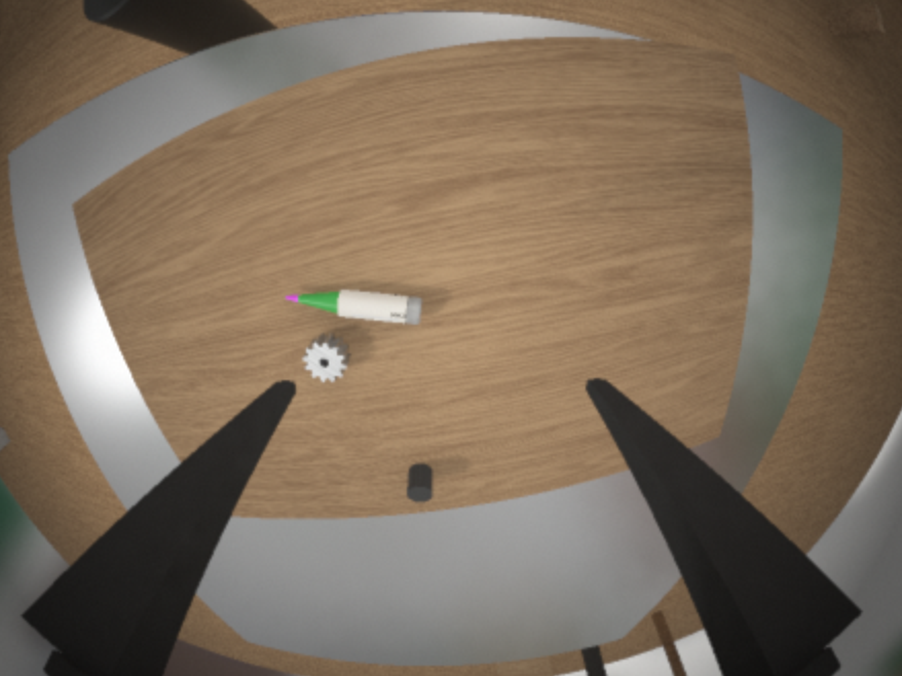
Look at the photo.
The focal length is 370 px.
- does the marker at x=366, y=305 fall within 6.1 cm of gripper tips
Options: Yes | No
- No
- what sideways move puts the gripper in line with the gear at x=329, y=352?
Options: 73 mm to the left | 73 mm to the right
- 73 mm to the left
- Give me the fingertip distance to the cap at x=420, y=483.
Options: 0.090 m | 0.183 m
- 0.183 m
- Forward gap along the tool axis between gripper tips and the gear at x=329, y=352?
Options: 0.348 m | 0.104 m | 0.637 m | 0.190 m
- 0.104 m
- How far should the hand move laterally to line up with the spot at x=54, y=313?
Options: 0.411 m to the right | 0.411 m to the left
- 0.411 m to the left
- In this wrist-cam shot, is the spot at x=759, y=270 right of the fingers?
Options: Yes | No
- Yes
